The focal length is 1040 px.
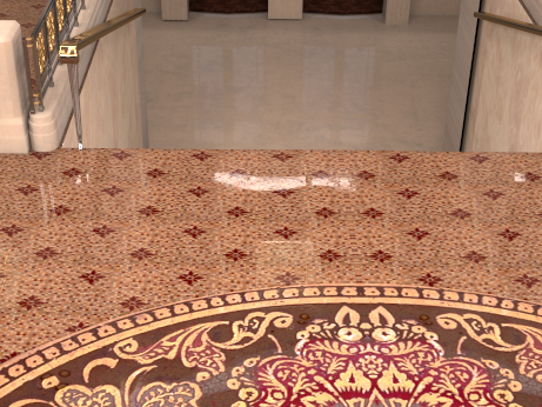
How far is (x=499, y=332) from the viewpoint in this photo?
220 inches

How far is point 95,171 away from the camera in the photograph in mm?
7209

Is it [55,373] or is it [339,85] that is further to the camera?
[339,85]

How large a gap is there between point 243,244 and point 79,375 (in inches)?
61.6

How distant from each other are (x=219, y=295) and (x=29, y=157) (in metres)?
2.23

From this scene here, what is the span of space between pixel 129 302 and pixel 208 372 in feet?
2.56

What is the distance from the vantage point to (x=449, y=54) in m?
18.0

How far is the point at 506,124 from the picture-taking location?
1095 centimetres

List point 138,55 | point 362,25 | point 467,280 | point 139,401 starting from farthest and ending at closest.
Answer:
point 362,25
point 138,55
point 467,280
point 139,401

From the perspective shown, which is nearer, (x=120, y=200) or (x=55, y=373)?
(x=55, y=373)

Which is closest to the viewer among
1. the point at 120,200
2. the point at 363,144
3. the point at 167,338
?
the point at 167,338

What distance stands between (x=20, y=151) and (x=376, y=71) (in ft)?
34.8

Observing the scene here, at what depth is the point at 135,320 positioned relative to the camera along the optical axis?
5.63 m

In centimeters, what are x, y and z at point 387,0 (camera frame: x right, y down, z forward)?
(205, -353, 1910)

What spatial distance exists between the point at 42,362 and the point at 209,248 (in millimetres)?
1423

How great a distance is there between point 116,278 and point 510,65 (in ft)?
20.2

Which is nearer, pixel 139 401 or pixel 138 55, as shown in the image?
pixel 139 401

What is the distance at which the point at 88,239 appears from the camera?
6383 mm

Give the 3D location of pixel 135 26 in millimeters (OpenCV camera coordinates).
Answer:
(-1585, -2039, 12573)

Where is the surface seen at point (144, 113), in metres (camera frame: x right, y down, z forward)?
(-1.61, -1.12, 13.44)

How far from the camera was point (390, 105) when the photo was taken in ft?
52.7

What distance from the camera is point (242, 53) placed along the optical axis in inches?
705

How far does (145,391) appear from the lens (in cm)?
508
